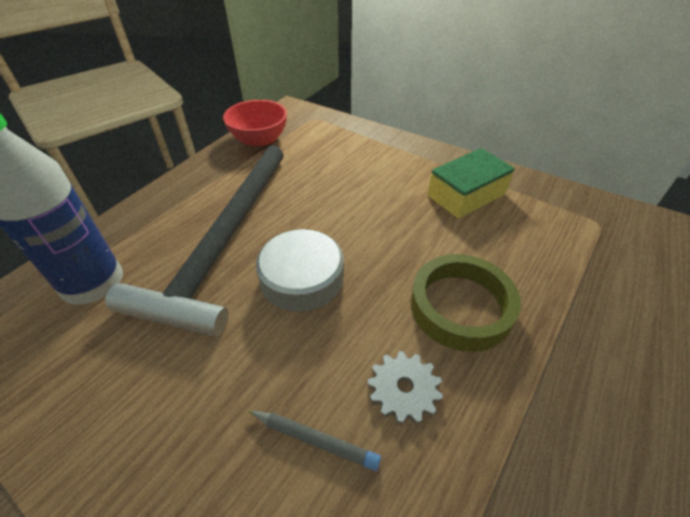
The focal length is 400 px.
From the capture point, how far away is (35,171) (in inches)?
12.19

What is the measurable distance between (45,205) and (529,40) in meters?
0.72

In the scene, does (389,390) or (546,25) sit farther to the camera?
(546,25)

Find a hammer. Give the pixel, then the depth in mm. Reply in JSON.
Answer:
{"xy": [197, 265], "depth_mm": 399}

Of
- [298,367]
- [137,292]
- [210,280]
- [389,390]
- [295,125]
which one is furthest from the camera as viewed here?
[295,125]

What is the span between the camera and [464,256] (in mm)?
406

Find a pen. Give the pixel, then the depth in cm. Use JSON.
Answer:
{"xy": [319, 439], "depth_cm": 29.8}

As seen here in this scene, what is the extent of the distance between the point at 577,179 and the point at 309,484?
74.2 centimetres

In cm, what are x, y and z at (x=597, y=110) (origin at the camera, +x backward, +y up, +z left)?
(-68.1, 25.0, -42.6)

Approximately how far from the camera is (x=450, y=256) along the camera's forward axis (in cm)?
40.6

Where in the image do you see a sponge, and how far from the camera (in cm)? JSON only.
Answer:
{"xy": [469, 182], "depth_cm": 46.4}

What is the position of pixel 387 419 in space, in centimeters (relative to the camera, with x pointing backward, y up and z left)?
(-31.9, -12.7, -3.4)

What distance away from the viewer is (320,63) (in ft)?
7.46

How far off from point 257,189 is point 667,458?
1.506ft

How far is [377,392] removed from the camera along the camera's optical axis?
0.32 m

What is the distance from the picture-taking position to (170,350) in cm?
36.1

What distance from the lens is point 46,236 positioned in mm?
334

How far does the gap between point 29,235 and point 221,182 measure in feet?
0.78

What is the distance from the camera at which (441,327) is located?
0.35m

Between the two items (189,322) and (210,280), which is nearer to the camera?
(189,322)
